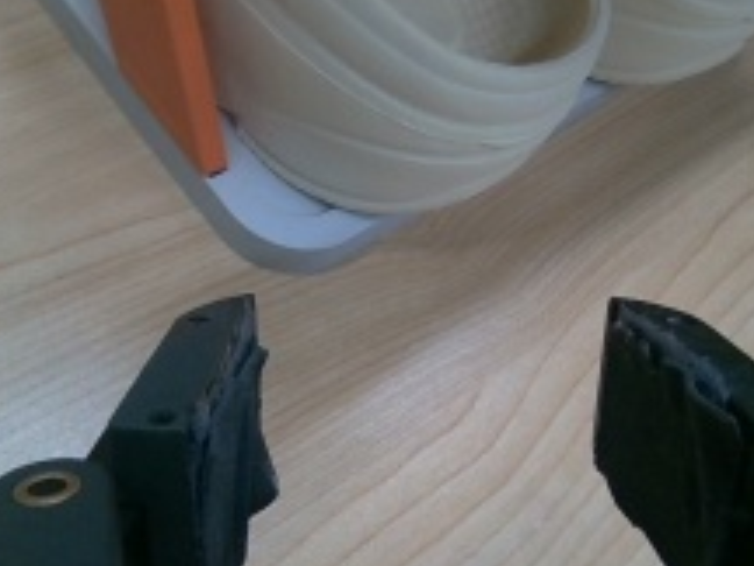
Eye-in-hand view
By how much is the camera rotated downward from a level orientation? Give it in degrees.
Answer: 55 deg
